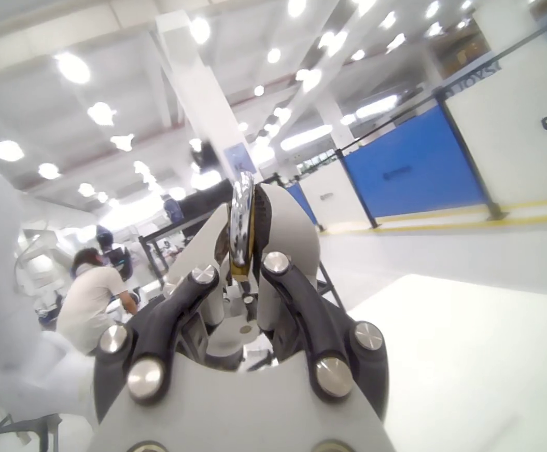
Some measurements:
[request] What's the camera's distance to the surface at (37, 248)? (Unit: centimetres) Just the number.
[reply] 426.5
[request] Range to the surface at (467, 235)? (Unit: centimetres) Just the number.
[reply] 207.3
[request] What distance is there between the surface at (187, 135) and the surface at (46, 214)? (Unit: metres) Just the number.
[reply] 3.353
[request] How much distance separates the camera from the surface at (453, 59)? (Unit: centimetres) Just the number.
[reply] 515.3
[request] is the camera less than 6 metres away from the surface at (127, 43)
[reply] Yes.
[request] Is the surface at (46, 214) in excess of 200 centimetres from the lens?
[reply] Yes.
